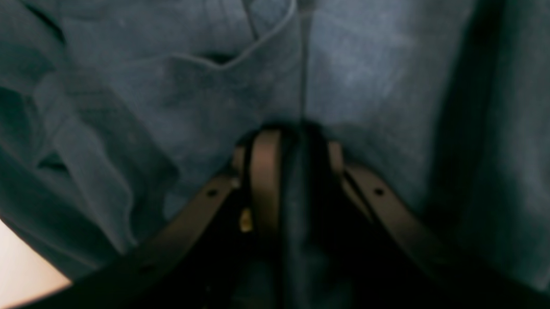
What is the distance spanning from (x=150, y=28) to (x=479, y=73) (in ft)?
0.407

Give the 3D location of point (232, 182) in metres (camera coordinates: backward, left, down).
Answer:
(-0.089, 0.013, 0.009)

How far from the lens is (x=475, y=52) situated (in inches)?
3.82

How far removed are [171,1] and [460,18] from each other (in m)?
0.106

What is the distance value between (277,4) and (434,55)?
58 mm

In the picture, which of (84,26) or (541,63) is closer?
(541,63)

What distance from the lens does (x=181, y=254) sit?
6.1 cm

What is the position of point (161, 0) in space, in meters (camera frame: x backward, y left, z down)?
(-0.115, 0.043, -0.059)

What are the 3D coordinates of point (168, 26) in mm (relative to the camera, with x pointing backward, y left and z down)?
(-115, 40, -49)

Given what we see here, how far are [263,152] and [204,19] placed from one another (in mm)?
59

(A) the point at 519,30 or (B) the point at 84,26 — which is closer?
(A) the point at 519,30

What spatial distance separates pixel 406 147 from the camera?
102 millimetres

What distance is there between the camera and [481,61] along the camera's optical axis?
9.7 centimetres

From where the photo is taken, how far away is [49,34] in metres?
0.133

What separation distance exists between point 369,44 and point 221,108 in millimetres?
58

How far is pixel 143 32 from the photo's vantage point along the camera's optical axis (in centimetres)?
11.7

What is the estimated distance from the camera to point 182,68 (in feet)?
0.361

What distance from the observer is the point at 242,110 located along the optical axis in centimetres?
10.7

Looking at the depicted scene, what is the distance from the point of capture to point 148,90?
11.4 cm
